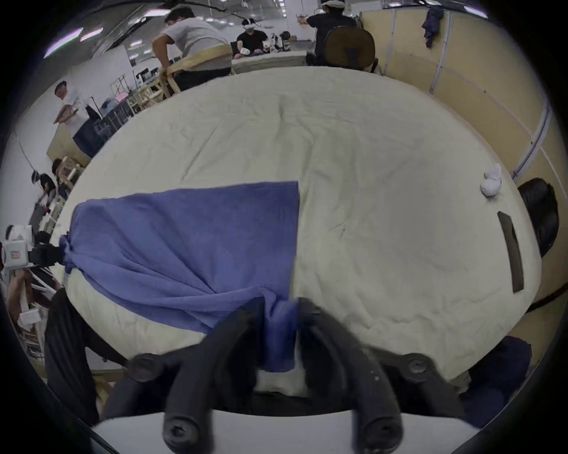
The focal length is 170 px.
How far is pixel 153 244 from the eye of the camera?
13.9cm

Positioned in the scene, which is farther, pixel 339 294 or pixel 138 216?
pixel 138 216

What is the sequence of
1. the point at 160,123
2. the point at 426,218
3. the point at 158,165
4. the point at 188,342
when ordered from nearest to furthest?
the point at 188,342 < the point at 426,218 < the point at 158,165 < the point at 160,123

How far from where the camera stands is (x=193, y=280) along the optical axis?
0.124 meters

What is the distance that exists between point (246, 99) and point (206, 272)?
1.412 ft

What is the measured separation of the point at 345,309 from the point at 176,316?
144 millimetres

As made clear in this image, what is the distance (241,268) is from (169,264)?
2.76 inches

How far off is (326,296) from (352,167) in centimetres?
15.4

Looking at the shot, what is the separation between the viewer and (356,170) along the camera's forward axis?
0.187m

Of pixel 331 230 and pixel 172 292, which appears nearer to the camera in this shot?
pixel 172 292

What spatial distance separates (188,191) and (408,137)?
1.218ft

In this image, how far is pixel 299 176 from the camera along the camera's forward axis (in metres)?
0.189

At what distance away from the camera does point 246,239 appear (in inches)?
5.86

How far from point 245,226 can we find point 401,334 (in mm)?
174

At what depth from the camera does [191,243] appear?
0.143m

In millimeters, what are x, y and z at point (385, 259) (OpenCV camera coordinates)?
(92, 30, 135)

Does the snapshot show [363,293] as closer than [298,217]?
Yes

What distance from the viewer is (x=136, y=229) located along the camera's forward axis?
0.512ft

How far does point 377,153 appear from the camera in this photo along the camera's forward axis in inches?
7.91

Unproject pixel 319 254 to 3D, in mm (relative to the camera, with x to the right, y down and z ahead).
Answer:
(31, 24, 143)

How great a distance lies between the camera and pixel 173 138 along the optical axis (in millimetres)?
292

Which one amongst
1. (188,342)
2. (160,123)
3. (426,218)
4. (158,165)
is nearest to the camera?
(188,342)

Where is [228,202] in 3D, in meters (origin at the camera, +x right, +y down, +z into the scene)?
(-0.058, -0.026, 0.167)
